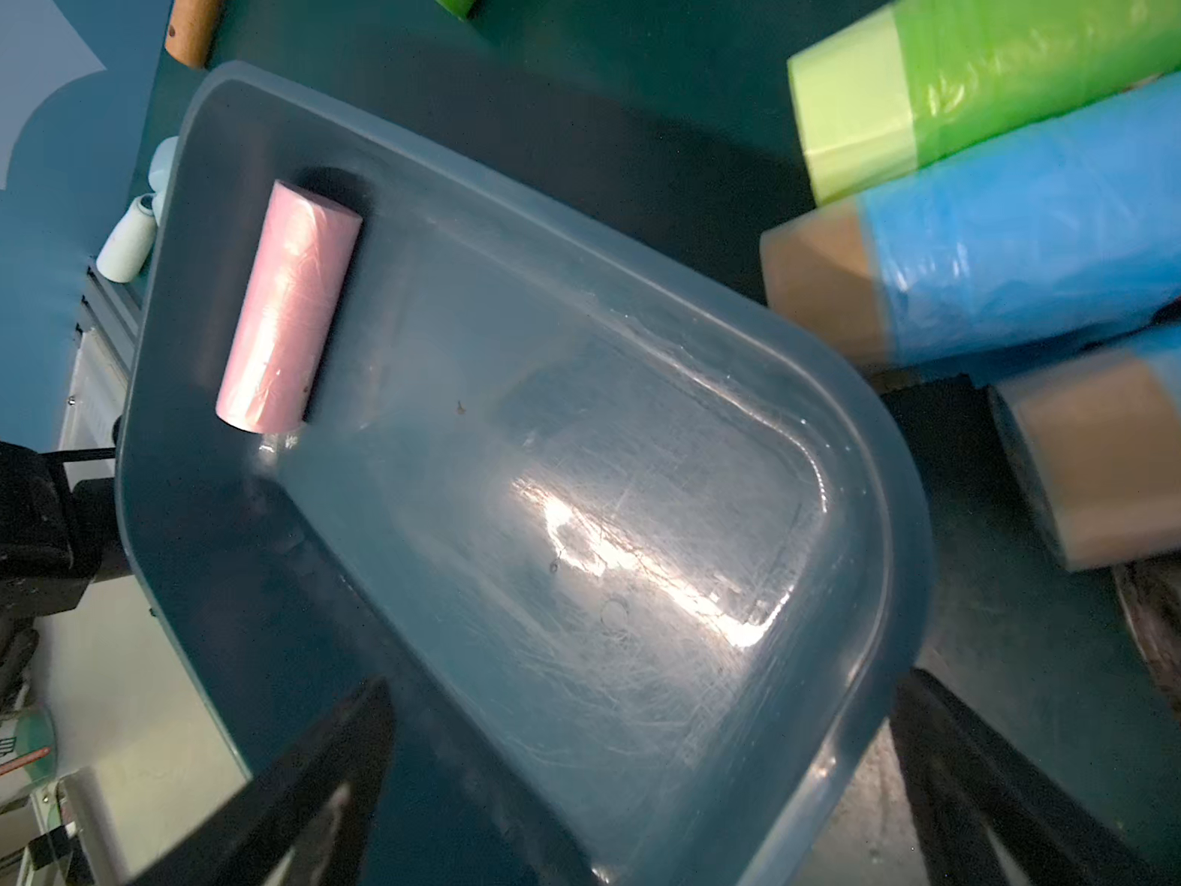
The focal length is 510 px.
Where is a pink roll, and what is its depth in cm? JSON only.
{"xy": [312, 229], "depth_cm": 25.7}
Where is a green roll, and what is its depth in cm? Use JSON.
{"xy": [938, 72], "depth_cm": 12.3}
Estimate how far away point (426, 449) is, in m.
0.261
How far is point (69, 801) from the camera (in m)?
0.508
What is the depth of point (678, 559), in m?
0.195
